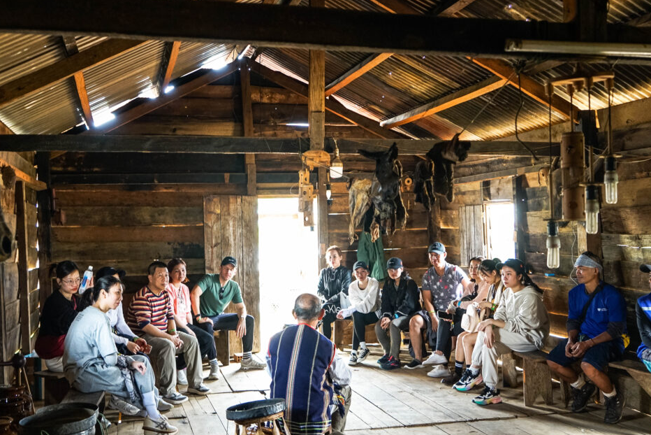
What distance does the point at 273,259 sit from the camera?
14.7 m

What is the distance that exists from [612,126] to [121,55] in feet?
16.4

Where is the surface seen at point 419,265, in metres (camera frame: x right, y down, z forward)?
(1.51, 0.77, 10.38)

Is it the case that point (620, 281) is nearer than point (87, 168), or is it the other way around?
point (620, 281)

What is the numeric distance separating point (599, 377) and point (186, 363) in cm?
423

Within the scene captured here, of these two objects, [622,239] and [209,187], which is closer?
[622,239]

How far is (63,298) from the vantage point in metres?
6.05

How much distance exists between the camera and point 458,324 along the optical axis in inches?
313

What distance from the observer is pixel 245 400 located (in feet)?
21.7

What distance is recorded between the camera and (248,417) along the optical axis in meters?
3.88

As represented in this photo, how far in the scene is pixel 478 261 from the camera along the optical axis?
8.37 m

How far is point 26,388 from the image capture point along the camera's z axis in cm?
512

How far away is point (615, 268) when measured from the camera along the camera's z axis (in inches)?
256

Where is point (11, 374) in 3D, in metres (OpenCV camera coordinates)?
(-3.06, 1.53, 6.16)

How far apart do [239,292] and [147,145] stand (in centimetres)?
311

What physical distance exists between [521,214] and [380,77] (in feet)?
8.28

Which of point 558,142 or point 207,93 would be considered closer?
point 558,142

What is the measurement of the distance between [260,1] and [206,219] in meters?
3.27

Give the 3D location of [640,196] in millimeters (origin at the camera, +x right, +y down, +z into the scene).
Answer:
(3025, -205, 6225)

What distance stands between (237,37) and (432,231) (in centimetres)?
766

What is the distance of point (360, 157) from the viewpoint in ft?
33.4
